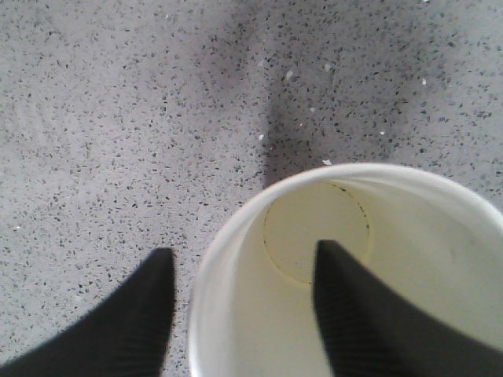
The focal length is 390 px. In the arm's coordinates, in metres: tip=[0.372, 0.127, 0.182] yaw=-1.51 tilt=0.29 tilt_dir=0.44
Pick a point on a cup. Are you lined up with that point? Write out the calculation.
Cup: at (423, 232)
Going straight down, the gripper lands at: (251, 238)
Error right in the image ≈ 0.063 m
Error up in the image ≈ 0.006 m
Image right, in the arm's axes = (cos(yaw), sin(yaw)) = (cos(-1.51), sin(-1.51)) = (0.061, -0.998)
Image up, in the arm's axes = (-sin(yaw), cos(yaw)) = (0.998, 0.061)
Move = error right × image right + error up × image up = 0.063 × (0.061, -0.998) + 0.006 × (0.998, 0.061) = (0.010, -0.063) m
New position = tip + move = (0.372, 0.127) + (0.010, -0.063) = (0.382, 0.064) m
Length of the move = √(0.010² + (-0.063)²) = 0.064 m
Lined up (within 0.02 m)? 0.064 ≥ 0.02, so no
